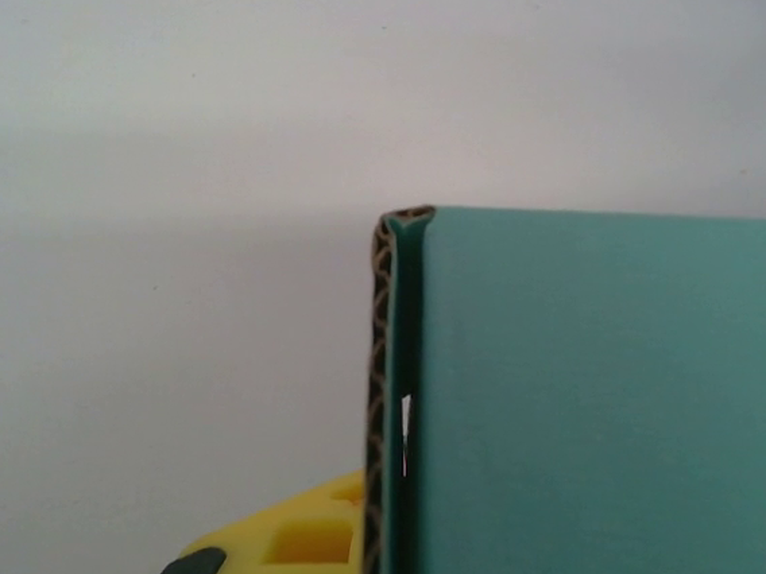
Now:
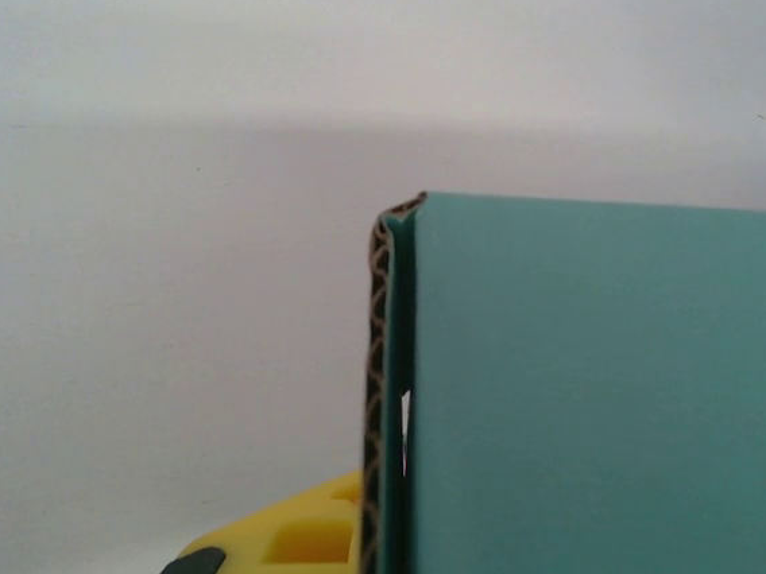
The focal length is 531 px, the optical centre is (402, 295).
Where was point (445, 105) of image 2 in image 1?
[417, 189]
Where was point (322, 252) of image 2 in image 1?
[296, 367]
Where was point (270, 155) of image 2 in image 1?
[228, 262]
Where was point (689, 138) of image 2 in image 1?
[673, 196]
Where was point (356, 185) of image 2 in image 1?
[328, 285]
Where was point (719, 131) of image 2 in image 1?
[700, 186]
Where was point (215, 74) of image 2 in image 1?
[162, 181]
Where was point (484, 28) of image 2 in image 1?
[448, 108]
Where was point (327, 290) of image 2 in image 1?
[304, 412]
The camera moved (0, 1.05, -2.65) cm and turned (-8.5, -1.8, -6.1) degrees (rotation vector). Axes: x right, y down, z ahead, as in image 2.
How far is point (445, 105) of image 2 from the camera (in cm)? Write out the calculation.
Same point in image 1: (417, 189)
Lens distortion: small
Without the rotation = (417, 189) rotated by (8.5, 1.8, 6.1) degrees = (451, 107)
Shift in x = 451 - 445 = 6 px, too small to triangulate
Depth by eye ≈ 25.0 cm
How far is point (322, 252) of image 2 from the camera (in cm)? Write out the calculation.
Same point in image 1: (296, 367)
Lens distortion: small
Without the rotation = (296, 367) rotated by (8.5, 1.8, 6.1) degrees = (311, 277)
Shift in y = 277 - 252 = 25 px
Pixels from centre = 277 - 295 = -18 px
Depth = (focal length · move down - pixels from centre · move ahead) / shift = (531 · 1.05 - (-18) · (-2.65)) / 25 = (557.55 - 47.7) / 25 = 509.85 / 25 = 20.4 cm
